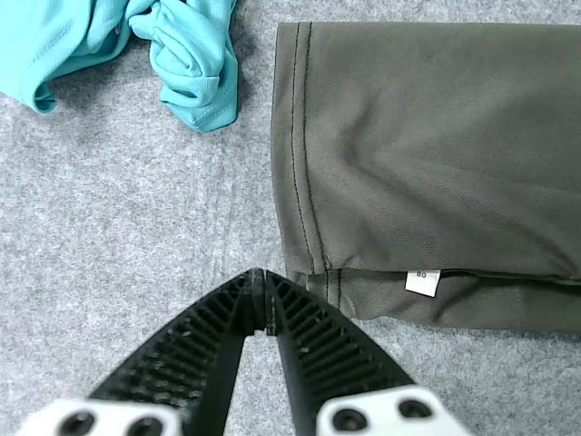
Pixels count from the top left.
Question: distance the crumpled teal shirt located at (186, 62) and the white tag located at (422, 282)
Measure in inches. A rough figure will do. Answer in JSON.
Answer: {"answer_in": 6}

